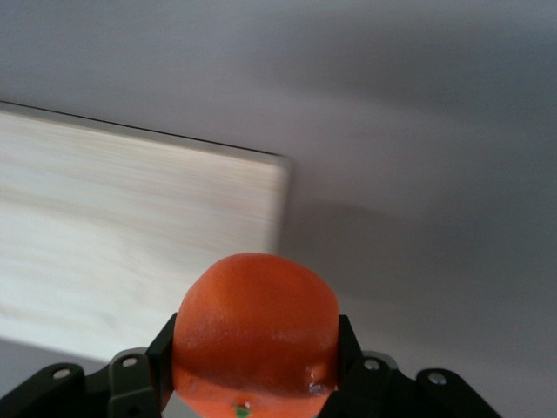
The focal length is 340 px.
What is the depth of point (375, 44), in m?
0.166
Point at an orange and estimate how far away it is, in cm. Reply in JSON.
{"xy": [254, 347], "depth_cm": 11.8}
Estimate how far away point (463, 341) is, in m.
0.263
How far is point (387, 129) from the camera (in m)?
0.187
